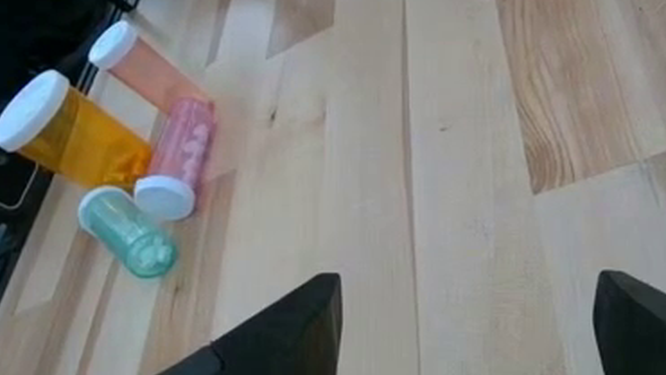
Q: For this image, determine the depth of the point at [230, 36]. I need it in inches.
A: About 15.0 in.
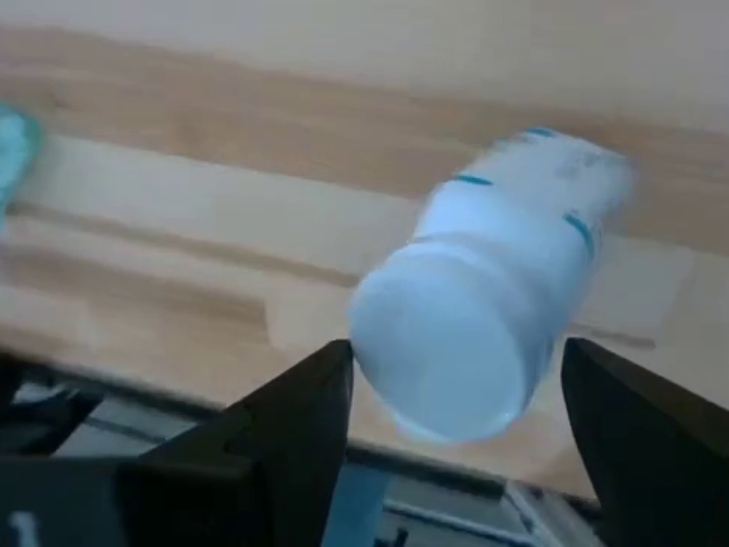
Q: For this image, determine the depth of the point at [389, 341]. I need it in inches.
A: About 3.7 in.
